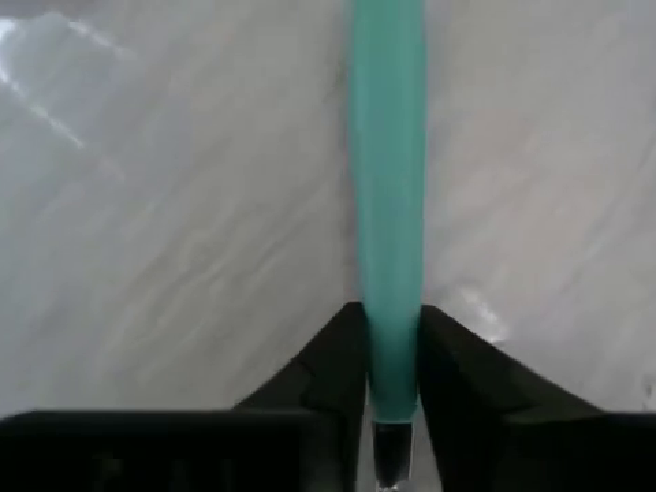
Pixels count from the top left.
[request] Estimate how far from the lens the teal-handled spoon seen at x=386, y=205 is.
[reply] Looks like 0.087 metres.
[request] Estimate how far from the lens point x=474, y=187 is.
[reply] Looks like 0.099 metres.
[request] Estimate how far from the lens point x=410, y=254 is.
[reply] Looks like 0.090 metres.
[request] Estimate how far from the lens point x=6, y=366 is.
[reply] Looks like 0.094 metres.
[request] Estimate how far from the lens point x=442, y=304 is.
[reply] Looks like 0.096 metres.
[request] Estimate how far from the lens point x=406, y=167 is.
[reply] Looks like 0.086 metres.
